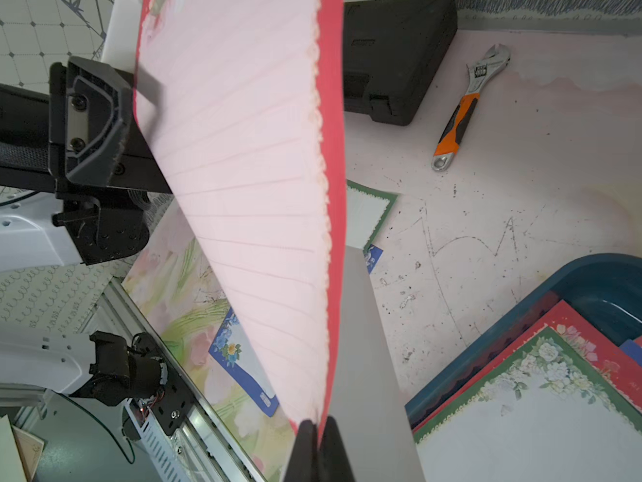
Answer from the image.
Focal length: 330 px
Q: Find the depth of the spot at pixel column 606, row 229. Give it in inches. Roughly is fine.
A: 14 in
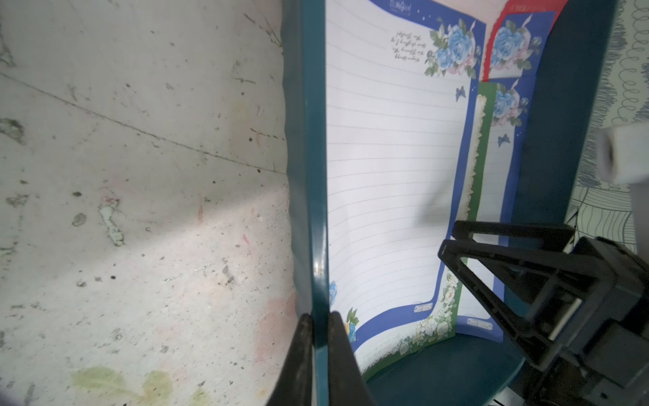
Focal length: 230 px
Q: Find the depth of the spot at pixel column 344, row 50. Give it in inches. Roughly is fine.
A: 5 in
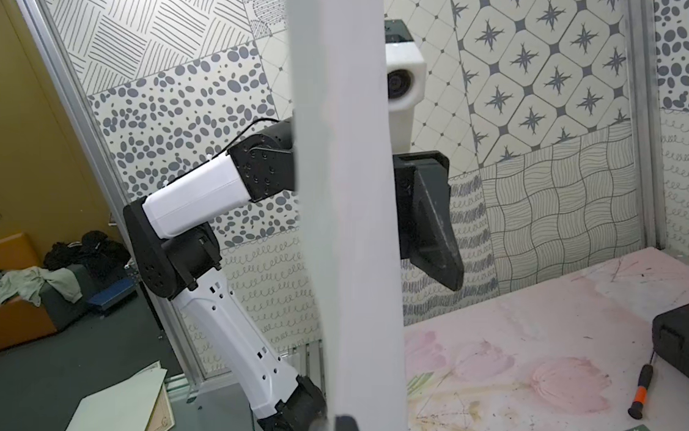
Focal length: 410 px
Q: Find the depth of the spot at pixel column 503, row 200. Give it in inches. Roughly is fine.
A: 34 in
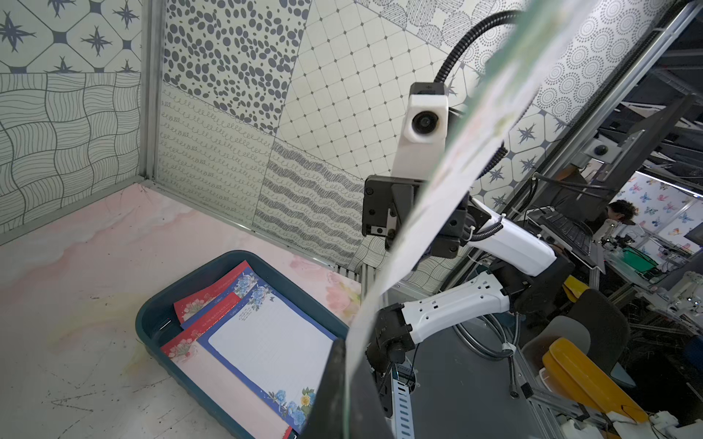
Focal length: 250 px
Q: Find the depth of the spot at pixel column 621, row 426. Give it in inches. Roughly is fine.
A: 27 in
